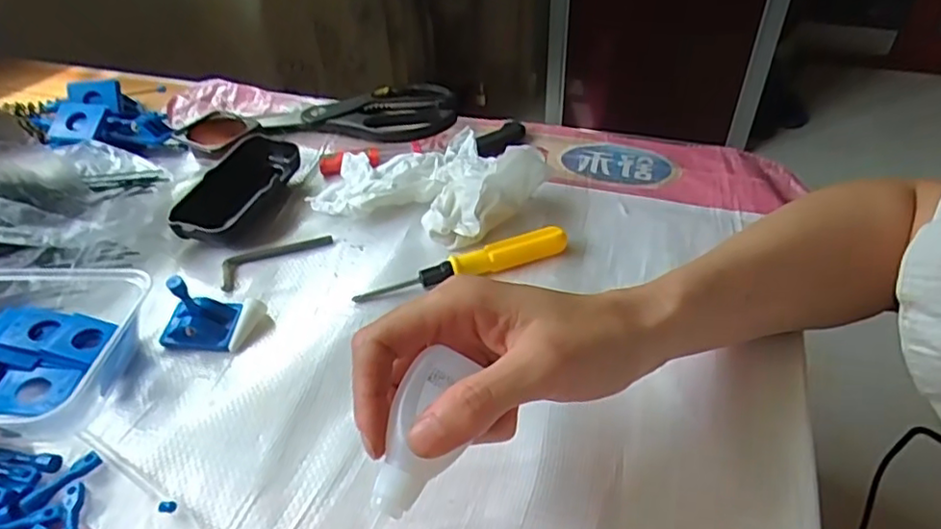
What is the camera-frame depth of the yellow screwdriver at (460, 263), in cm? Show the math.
Edge pixels: (353, 301), (567, 237)
Real size parallel to the image plane ≈ 14.5 cm
Size in the image = √((567 − 353)² + (301 − 237)²) = 223 px
Focal length ≈ 640 px
Depth = focal length × real size ÷ size in the image = 640 × 14.5 ÷ 223 = 41.6 cm
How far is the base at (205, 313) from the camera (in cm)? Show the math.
Edge pixels: (170, 277), (228, 350)
Real size parallel to the image plane ≈ 5.6 cm
Size in the image = √((228 − 170)² + (350 − 277)²) = 93 px
Depth = focal length × real size ÷ size in the image = 640 × 5.6 ÷ 93 = 38.5 cm
